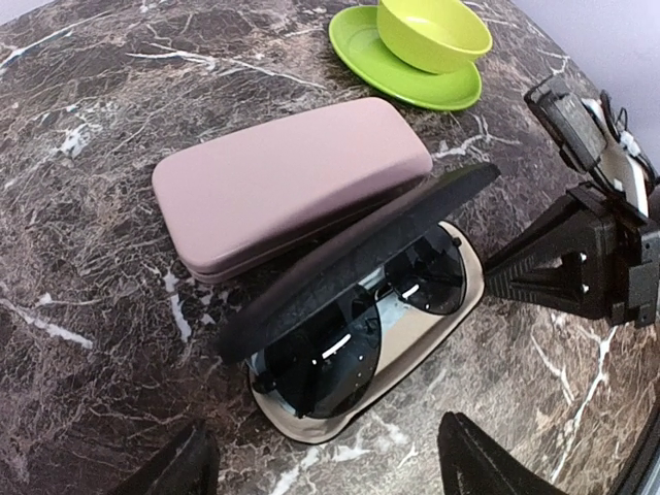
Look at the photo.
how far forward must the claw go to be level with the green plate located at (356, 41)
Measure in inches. 10.7 inches
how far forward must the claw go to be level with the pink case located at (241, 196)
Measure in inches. 4.2 inches
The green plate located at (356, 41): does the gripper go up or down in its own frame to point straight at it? up
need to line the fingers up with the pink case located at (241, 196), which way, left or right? left
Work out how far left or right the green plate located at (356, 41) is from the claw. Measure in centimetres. right: 2.8 centimetres
